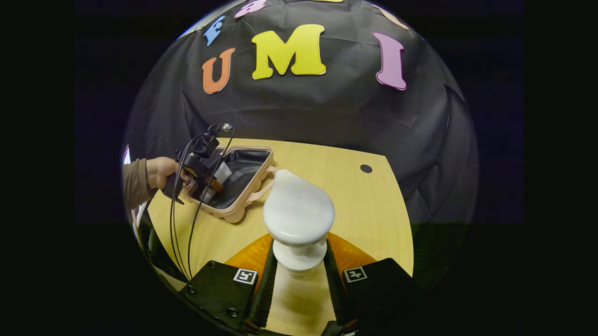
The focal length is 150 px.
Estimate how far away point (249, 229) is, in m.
0.39
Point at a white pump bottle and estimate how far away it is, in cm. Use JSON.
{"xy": [299, 219], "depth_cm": 7.9}
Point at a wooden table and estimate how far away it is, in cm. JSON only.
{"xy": [355, 205], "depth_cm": 45.1}
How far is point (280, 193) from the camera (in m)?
0.09
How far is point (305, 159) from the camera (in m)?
0.64
